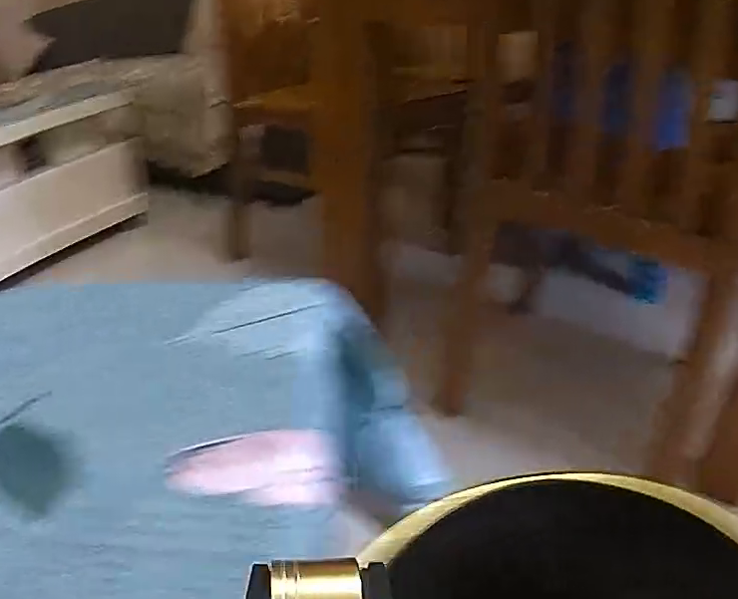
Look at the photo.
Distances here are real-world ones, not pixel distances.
(1) I want to know how far the point at x=628, y=389 is from the point at x=350, y=276. A rough figure will do.
Solution: 57 centimetres
(2) Tell me which of the point at x=369, y=287 and the point at x=90, y=235 is more distant from the lens.
Solution: the point at x=90, y=235
(3) Depth estimate for the point at x=628, y=389, please. A rough figure will do.
Solution: 109 centimetres
(4) am i right that the point at x=584, y=3 is further from camera than the point at x=596, y=248
Yes or no?
Solution: no
(5) I need the actual distance from the point at x=90, y=235 to the point at x=509, y=334, not the on-screen one. A rough figure will do.
Solution: 120 centimetres
(6) Depth estimate for the point at x=350, y=276, please. A rough figure will do.
Solution: 109 centimetres
(7) Depth to the point at x=509, y=334, please. A rough figure will do.
Solution: 125 centimetres
(8) What distance is there between the point at x=584, y=3 and the point at x=596, y=248? A rough figure will do.
Solution: 104 centimetres
